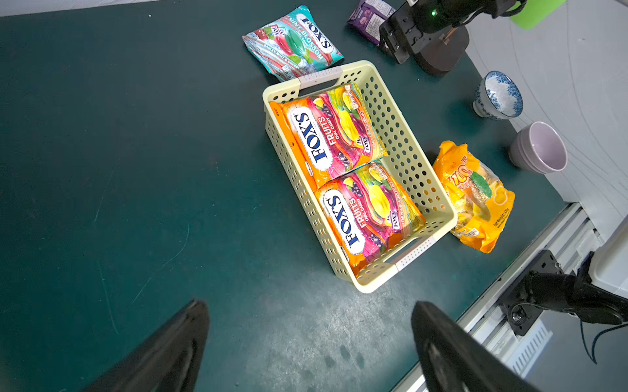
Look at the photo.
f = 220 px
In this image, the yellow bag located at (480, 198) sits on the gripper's right.
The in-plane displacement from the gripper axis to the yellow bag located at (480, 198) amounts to 32 centimetres to the right and 11 centimetres down.
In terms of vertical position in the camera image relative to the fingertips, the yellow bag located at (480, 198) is further up.
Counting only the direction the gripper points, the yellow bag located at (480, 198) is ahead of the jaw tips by 30 centimetres.
